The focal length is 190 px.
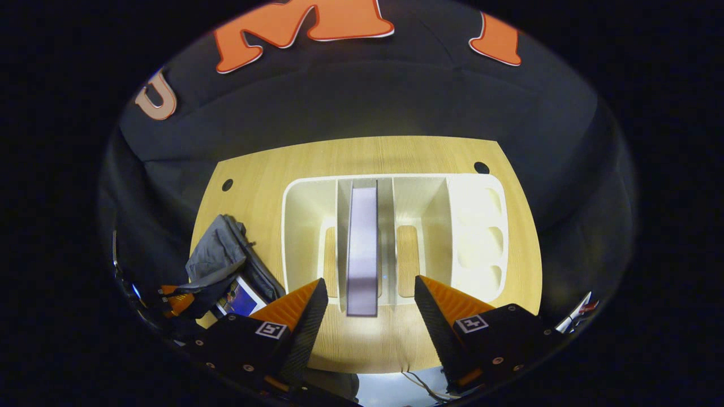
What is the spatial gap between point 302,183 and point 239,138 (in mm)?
427

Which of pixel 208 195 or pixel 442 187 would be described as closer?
pixel 442 187

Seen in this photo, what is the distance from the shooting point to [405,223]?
1.317ft

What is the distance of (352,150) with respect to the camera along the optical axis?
512mm

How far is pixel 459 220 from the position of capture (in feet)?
0.77

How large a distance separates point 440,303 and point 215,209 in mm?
700

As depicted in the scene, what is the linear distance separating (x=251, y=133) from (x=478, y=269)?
674 millimetres

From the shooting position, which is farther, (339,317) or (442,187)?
(339,317)

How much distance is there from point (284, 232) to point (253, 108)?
1.243 feet

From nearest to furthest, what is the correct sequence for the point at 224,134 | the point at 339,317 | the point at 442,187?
the point at 442,187 < the point at 339,317 < the point at 224,134

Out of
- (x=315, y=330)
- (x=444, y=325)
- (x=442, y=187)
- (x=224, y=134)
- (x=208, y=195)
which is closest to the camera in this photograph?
(x=444, y=325)

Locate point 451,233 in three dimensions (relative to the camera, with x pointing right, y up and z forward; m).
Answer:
(0.125, -0.040, 0.234)

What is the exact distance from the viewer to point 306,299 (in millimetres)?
106

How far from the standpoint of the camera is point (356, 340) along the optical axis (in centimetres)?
30.0

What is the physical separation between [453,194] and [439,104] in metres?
0.29

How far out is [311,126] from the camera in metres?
0.46

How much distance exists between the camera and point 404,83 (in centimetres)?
29.5

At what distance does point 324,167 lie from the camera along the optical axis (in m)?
0.50

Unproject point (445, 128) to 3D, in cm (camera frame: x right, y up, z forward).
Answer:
(24.4, 26.7, 45.0)

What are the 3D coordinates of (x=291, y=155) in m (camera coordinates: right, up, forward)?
(-0.235, 0.193, 0.536)

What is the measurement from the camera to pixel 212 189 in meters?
0.53

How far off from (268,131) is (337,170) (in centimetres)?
26.1

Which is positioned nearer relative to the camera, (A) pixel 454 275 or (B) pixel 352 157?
(A) pixel 454 275
